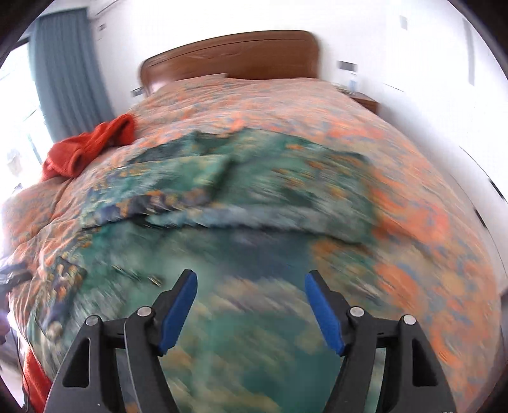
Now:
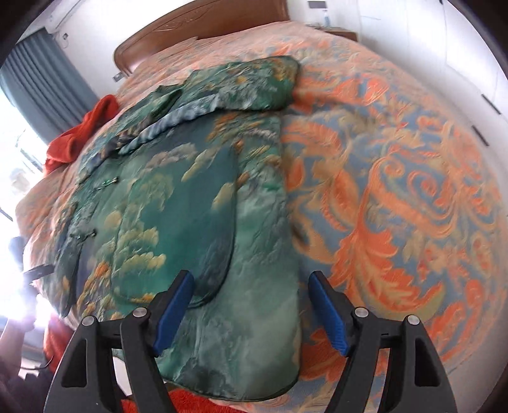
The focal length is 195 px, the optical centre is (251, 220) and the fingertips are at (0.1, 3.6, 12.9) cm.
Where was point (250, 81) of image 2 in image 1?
[349, 200]
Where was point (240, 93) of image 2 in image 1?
[343, 215]
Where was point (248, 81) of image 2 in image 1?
[346, 199]
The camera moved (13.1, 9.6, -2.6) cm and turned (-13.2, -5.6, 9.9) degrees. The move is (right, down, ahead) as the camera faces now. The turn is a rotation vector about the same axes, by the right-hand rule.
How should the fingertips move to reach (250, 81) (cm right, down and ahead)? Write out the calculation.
In image 1: (349, 200)
Lens distortion: too large to triangulate
Depth by eye ≈ 21.5 cm
Right of the camera ≈ -0.1 cm
Down from the camera ≈ -18.7 cm
Offset = (right, down, depth) − fingertips = (-0.1, -18.7, 21.5) − (0.1, 3.6, 12.9) = (-0.2, -22.3, 8.6) cm
Between the fingers? no
